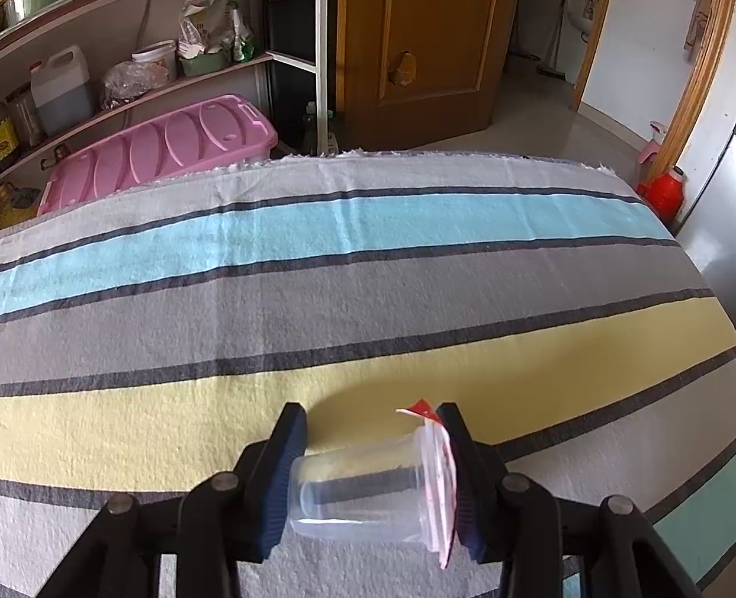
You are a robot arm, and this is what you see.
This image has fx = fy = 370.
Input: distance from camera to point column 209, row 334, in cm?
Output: 14.0 cm.
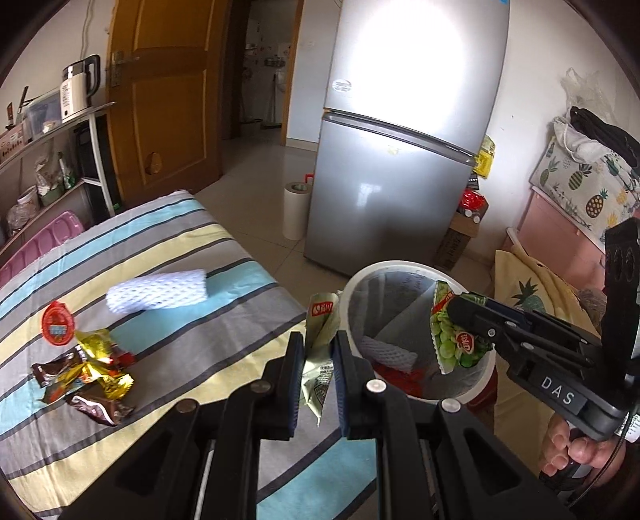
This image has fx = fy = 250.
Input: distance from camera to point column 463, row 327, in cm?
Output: 13.2 cm.
